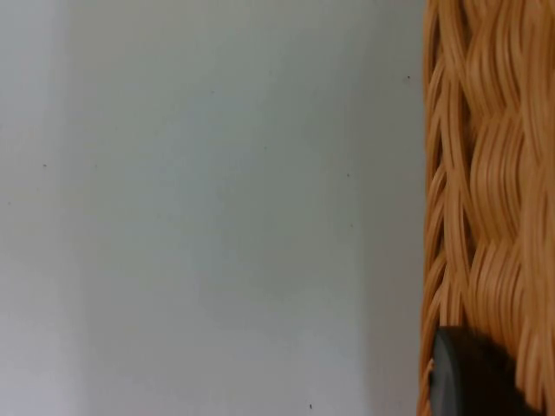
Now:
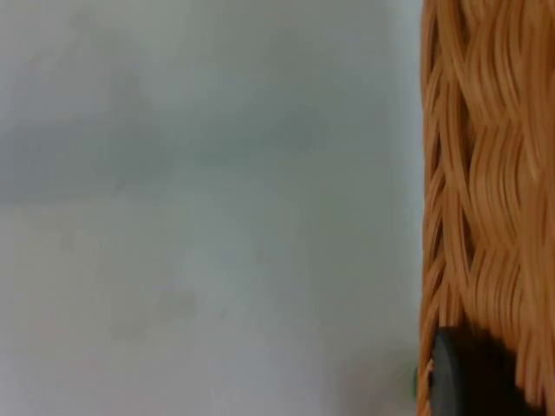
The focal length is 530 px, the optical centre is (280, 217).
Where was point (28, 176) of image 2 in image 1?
out of view
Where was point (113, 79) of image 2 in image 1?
out of view
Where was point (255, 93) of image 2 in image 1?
out of view
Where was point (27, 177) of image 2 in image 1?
out of view
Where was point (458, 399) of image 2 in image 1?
on the gripper
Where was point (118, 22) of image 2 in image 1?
out of view
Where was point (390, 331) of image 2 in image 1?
out of view
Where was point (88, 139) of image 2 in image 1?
out of view
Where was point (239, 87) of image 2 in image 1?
out of view
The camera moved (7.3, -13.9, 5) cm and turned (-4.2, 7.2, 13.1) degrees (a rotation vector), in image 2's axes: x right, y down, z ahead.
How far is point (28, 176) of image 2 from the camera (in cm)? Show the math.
In image 1: out of view, so can't triangulate
Depth ≈ 22.6 cm
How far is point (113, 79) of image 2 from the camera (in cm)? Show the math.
In image 1: out of view, so can't triangulate
Depth ≈ 24.8 cm
